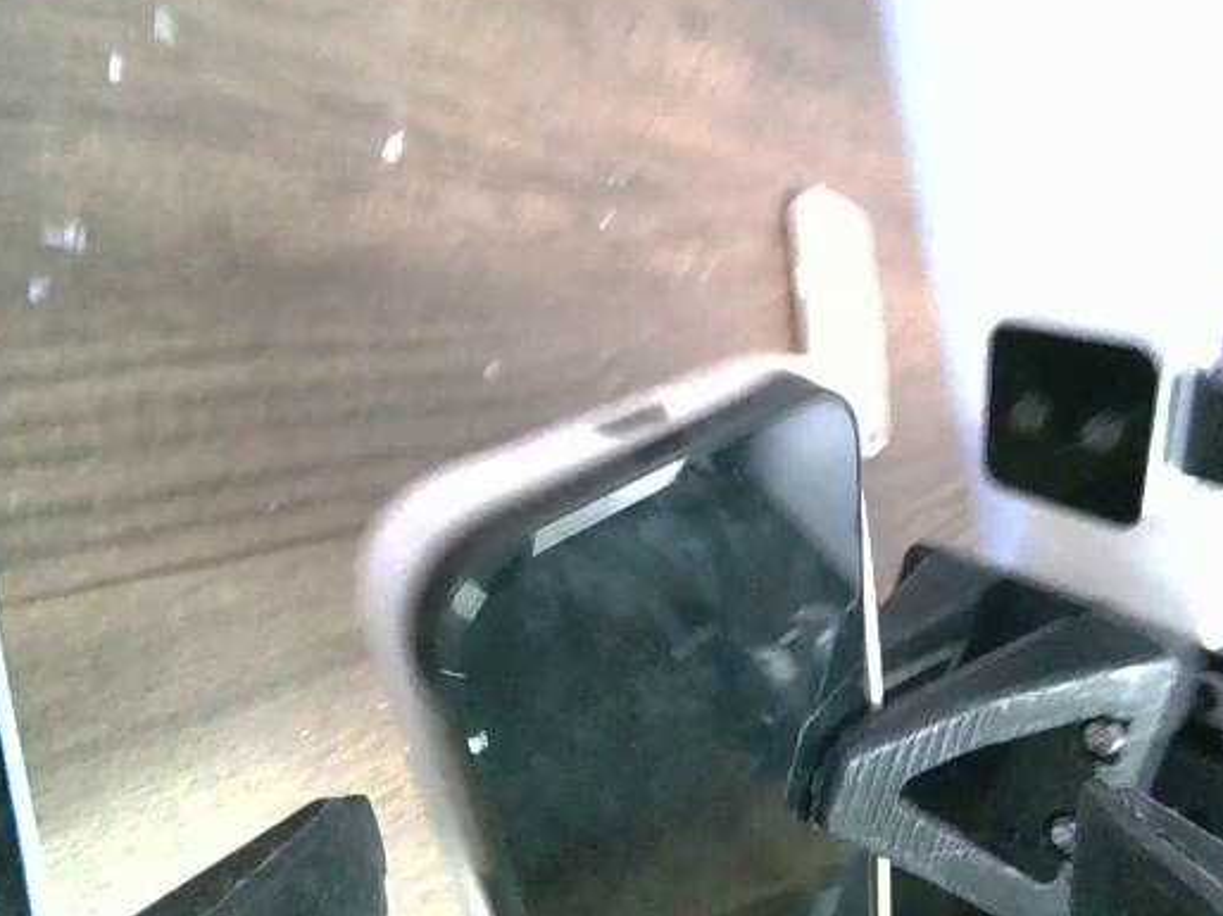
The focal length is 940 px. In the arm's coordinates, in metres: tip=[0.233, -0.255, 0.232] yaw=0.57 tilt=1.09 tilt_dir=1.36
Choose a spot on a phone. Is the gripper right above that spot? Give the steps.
Phone: at (619, 605)
Spot straight below the gripper: (495, 829)
Error right in the picture ≈ 0.006 m
Error up in the picture ≈ 0.027 m
Picture right, in the arm's axes = (cos(yaw), sin(yaw)) = (cos(0.57), sin(0.57)) = (0.842, 0.540)
Picture up, in the arm's axes = (-sin(yaw), cos(yaw)) = (-0.540, 0.842)
Move = error right · picture right + error up · picture up = 0.006 · (0.842, 0.540) + 0.027 · (-0.540, 0.842) = (-0.010, 0.026) m
New position = tip + move = (0.233, -0.255) + (-0.010, 0.026) = (0.223, -0.229) m
Distance to move = √((-0.010)² + 0.026²) = 0.028 m
Lined up (within 0.02 m)? 0.028 ≥ 0.02, so no
